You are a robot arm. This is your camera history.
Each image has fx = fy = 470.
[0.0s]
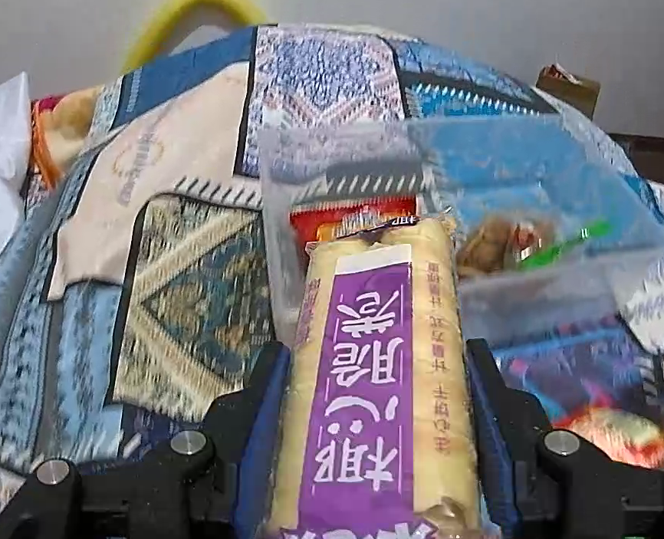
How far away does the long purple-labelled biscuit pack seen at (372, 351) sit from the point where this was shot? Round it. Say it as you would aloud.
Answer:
Eleven centimetres
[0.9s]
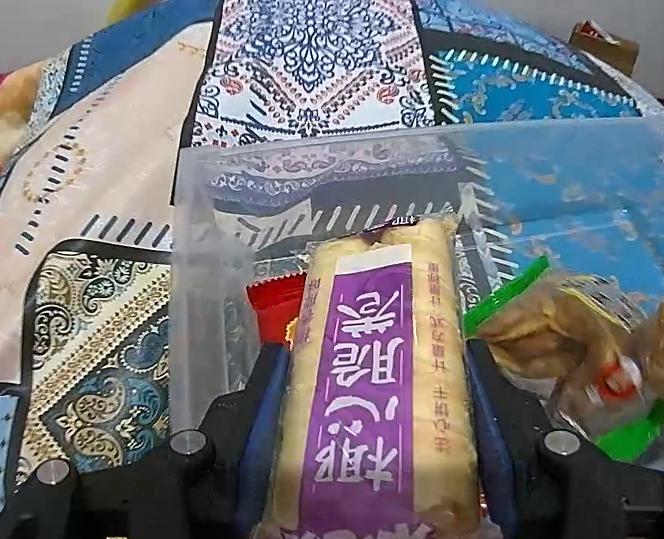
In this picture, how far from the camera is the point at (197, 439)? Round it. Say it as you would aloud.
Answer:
Eight centimetres
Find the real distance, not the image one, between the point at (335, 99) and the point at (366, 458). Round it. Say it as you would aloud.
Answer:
Twenty-seven centimetres
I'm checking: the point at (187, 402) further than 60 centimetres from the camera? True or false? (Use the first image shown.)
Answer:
False
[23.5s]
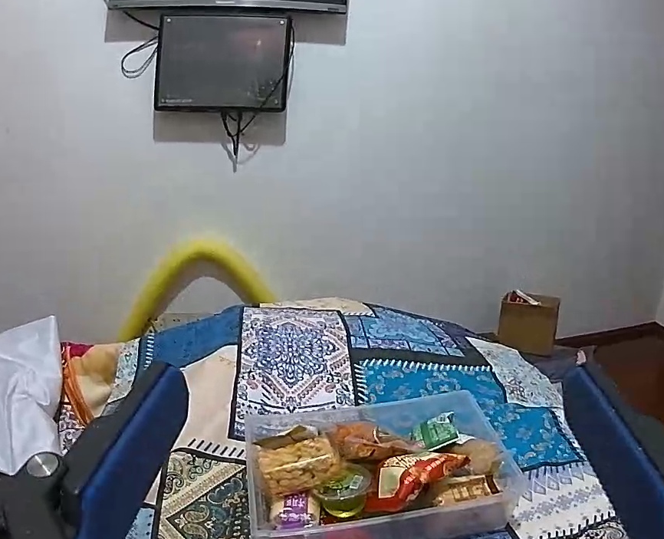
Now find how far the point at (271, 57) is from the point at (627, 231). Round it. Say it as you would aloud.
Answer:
One hundred sixty-six centimetres
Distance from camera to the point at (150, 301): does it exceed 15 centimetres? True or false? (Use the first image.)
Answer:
True
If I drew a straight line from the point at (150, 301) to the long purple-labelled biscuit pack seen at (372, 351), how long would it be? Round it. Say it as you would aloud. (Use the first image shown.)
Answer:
Twenty-five centimetres
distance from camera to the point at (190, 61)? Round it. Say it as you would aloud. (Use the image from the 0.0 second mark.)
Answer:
Fifty-seven centimetres
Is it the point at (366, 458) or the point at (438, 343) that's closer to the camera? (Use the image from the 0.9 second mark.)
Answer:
The point at (366, 458)
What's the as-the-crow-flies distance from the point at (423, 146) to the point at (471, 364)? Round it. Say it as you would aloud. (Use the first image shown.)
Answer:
Thirty-four centimetres
